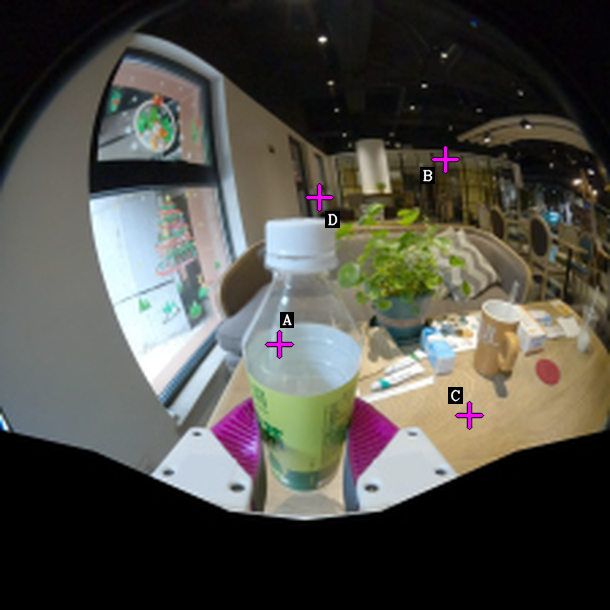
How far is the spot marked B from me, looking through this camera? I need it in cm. 464.0 centimetres.
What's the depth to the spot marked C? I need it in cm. 28.7 centimetres.
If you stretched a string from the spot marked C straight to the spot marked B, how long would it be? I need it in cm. 688.5 centimetres.
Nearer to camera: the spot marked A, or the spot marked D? The spot marked A.
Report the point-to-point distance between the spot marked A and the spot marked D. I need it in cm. 544.4 centimetres.
